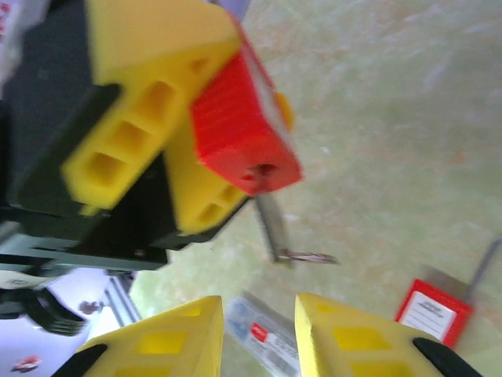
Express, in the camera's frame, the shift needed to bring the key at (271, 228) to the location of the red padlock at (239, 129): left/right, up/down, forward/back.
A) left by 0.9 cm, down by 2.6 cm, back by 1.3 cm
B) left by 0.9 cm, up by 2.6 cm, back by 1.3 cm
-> B) left by 0.9 cm, up by 2.6 cm, back by 1.3 cm
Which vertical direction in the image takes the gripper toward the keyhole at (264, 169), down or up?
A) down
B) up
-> B) up
